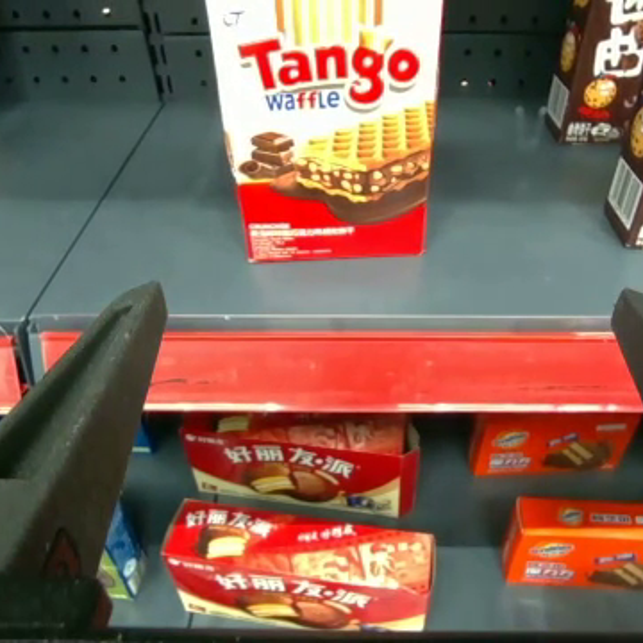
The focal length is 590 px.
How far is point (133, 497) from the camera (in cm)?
65.9
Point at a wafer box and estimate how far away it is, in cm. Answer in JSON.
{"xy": [327, 122], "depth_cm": 28.7}
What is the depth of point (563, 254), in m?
0.337
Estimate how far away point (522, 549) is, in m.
0.573
